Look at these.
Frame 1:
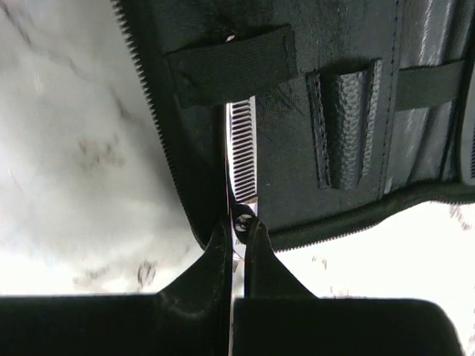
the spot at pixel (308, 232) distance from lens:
16.7 cm
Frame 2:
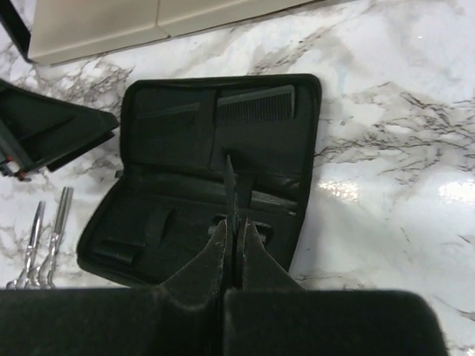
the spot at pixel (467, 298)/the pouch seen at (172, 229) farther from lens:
The pouch seen at (172, 229)
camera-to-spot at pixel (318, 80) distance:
28.7 cm
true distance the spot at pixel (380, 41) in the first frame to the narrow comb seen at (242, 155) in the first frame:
6.6 cm
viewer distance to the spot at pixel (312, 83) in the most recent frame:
28.5 cm
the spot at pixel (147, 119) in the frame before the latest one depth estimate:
12.7 cm
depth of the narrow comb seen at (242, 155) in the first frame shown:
13.6 cm
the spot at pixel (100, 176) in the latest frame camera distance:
41.8 cm
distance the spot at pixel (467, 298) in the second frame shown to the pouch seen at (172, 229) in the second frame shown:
24.8 cm
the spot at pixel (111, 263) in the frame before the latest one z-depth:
15.4 cm
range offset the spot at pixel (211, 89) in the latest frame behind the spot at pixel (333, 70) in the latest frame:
4.4 cm
